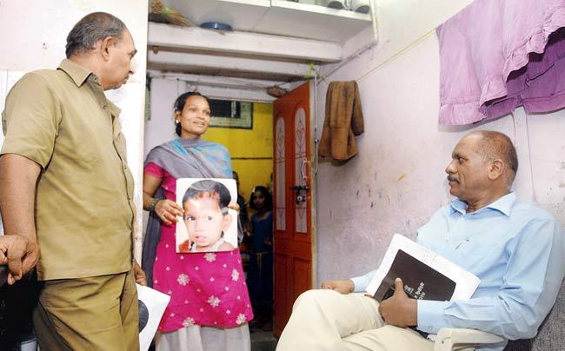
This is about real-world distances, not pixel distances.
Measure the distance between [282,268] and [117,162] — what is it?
2.91 meters

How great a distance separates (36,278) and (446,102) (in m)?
1.82

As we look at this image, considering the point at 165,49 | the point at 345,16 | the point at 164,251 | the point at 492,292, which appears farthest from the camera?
the point at 165,49

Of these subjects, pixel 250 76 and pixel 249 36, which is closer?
pixel 249 36

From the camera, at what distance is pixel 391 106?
2.77 meters

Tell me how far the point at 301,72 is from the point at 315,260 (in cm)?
165

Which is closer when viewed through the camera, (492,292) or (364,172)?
(492,292)

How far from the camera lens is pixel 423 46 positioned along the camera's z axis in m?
2.44

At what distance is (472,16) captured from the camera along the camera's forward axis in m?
1.94

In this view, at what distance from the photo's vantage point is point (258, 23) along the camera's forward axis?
3.11 metres

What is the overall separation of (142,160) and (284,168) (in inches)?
82.9

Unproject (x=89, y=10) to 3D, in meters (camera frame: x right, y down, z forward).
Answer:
(-0.97, -0.83, 2.20)

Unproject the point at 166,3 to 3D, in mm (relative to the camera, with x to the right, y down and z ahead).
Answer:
(-763, -1129, 2875)

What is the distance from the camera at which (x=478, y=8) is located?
74.7 inches

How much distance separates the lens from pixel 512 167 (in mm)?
1708

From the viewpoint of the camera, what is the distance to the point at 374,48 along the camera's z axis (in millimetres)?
2998

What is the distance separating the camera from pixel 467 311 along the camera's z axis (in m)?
1.39

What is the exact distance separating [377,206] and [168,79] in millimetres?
2426

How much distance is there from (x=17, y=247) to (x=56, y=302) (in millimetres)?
332

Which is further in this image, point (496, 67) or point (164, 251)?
point (164, 251)

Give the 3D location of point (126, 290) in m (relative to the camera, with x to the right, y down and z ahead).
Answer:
(-0.56, 0.41, 1.56)

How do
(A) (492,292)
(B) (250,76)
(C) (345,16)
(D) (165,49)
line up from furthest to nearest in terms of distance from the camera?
1. (B) (250,76)
2. (D) (165,49)
3. (C) (345,16)
4. (A) (492,292)

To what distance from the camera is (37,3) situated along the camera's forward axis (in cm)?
214
